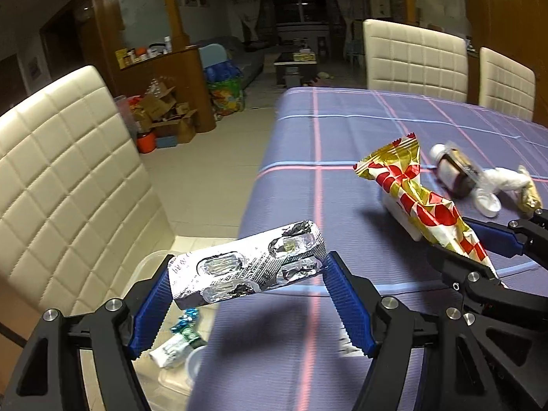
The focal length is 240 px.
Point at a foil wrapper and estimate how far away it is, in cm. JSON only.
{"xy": [287, 255], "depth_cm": 10.5}
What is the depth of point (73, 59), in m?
1.911
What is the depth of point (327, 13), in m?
4.299
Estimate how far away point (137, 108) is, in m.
1.968
